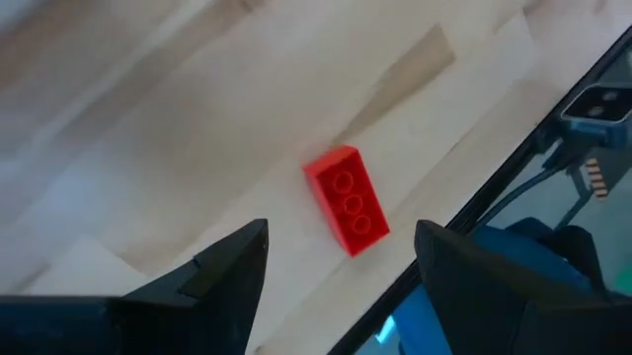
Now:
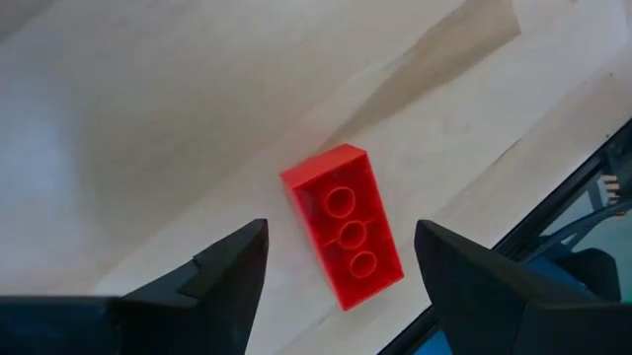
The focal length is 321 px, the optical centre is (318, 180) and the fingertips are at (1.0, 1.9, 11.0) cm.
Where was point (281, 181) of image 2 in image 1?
[303, 172]
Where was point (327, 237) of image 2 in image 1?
[336, 207]
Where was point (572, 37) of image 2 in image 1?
[495, 58]
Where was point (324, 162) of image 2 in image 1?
[331, 157]
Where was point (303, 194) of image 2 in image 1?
[318, 179]
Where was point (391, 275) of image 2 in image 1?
[381, 231]
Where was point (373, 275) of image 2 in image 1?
[369, 232]
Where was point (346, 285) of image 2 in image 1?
[351, 240]
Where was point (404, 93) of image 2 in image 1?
[380, 108]
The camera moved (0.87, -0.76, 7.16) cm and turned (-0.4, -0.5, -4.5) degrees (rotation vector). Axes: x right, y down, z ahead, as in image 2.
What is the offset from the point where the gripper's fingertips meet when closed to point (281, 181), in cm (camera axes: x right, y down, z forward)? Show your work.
Match in image 1: (303, 172)
Lens distortion: small
With the camera's turn undone = (303, 172) rotated by (0.4, 0.5, 4.5) degrees = (307, 169)
Parallax in x = 307 − 281 = 26 px
Pixels from centre = 307 − 318 = -11 px
Depth = (focal length × move right − pixels from centre × move ahead) ÷ parallax = (321 × 0.87 − (-11) × 7.16) ÷ 26 = (279.27 − (-78.76)) ÷ 26 = 358.03 ÷ 26 = 13.8 cm
Right of the camera = (x − centre x) × depth ÷ focal length = (281 − 318) × 13.8 ÷ 321 = -1.6 cm
Down from the camera = (y − centre y) × depth ÷ focal length = (181 − 180) × 13.8 ÷ 321 = 0.0 cm
Offset = (right, down, depth) − fingertips = (-1.6, 0.0, 13.8) − (1.0, 1.9, 11.0) = (-2.6, -1.9, 2.8) cm
Would closing now pinch that exact spot? no
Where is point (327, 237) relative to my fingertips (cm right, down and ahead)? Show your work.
Match in image 1: (336, 207)
Lens distortion: small
With the camera's turn undone = (336, 207) rotated by (0.4, 0.5, 4.5) degrees = (337, 206)
Parallax in y = 206 − 237 = -31 px
Pixels from centre = 206 − 180 = 26 px
Depth = (focal length × move down − pixels from centre × move ahead) ÷ parallax = (321 × (-0.76) − 26 × 7.16) ÷ (-31) = (-243.96 − 186.16) ÷ (-31) = -430.12 ÷ (-31) = 13.9 cm
Right of the camera = (x − centre x) × depth ÷ focal length = (327 − 318) × 13.9 ÷ 321 = 0.4 cm
Down from the camera = (y − centre y) × depth ÷ focal length = (237 − 180) × 13.9 ÷ 321 = 2.5 cm
Offset = (right, down, depth) − fingertips = (0.4, 2.5, 13.9) − (1.0, 1.9, 11.0) = (-0.6, 0.6, 2.9) cm
Would closing now pinch that exact spot? no
